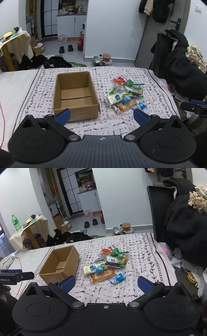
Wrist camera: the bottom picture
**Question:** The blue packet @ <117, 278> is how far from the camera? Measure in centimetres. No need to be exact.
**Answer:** Approximately 38 cm

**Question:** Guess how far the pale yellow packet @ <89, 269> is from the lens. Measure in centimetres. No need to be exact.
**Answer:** Approximately 43 cm

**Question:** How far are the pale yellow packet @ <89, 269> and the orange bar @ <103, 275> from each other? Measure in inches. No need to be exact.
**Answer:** Approximately 3 in

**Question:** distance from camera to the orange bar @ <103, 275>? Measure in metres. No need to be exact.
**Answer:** Approximately 0.41 m

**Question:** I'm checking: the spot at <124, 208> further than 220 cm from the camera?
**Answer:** No

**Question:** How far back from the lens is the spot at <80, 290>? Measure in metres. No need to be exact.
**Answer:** Approximately 0.34 m

